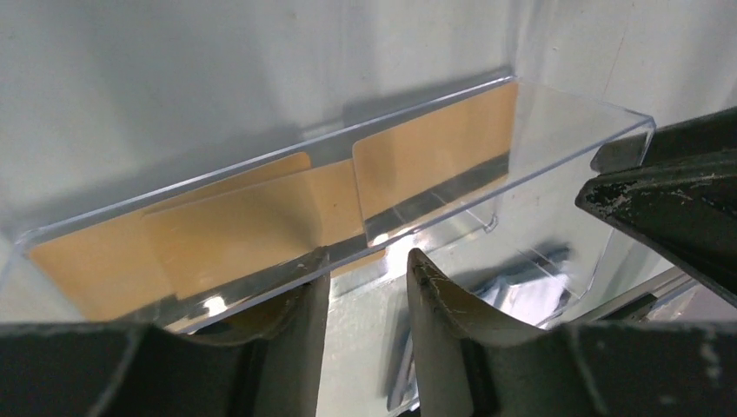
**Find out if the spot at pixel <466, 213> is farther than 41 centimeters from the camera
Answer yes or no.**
no

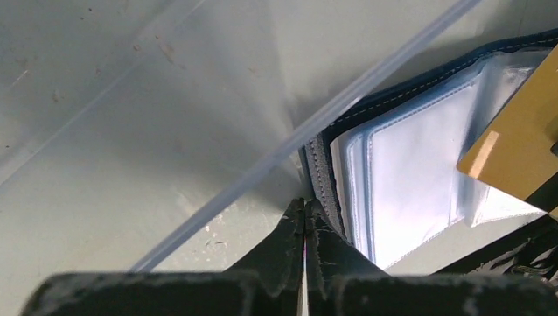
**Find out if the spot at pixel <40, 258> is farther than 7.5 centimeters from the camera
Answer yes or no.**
yes

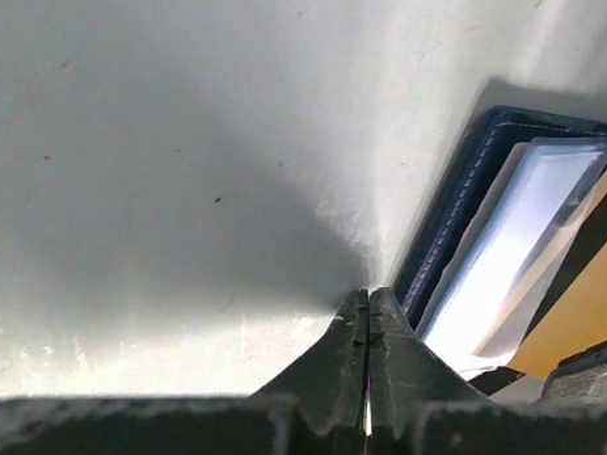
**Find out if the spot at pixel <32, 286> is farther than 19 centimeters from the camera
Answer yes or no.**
no

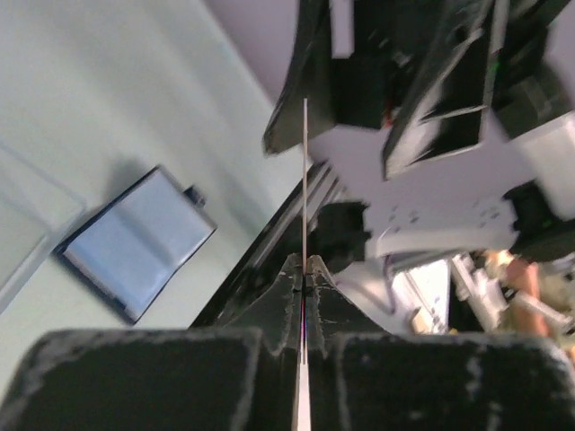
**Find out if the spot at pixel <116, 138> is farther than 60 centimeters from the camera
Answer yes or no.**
no

